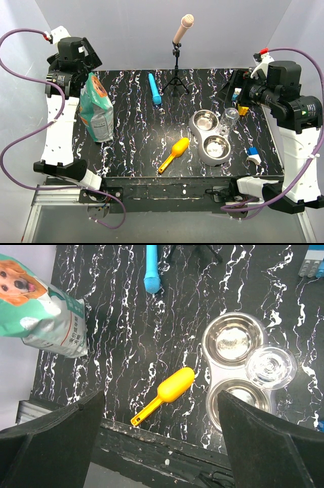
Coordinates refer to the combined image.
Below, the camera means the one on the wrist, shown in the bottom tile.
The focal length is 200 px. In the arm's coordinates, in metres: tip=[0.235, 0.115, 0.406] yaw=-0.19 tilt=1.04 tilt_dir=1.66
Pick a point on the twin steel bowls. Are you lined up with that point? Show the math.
Twin steel bowls: at (228, 373)
Where the gripper would land if it went straight down: (226, 393)
Gap right in the picture: about 0.014 m
Gap up in the picture: about 0.045 m
Picture right, in the arm's axes = (cos(yaw), sin(yaw)) = (cos(-0.19), sin(-0.19)) = (0.982, -0.189)
Picture up, in the arm's axes = (-sin(yaw), cos(yaw)) = (0.189, 0.982)
Move = gap right * picture right + gap up * picture up = 0.014 * (0.982, -0.189) + 0.045 * (0.189, 0.982) = (0.022, 0.042) m
Target = tip + move = (0.235, 0.115) + (0.022, 0.042) = (0.257, 0.157) m
Length of the move = sqrt(0.022^2 + 0.042^2) = 0.047 m
Lined up (within 0.02 m)? 0.047 >= 0.02, so no
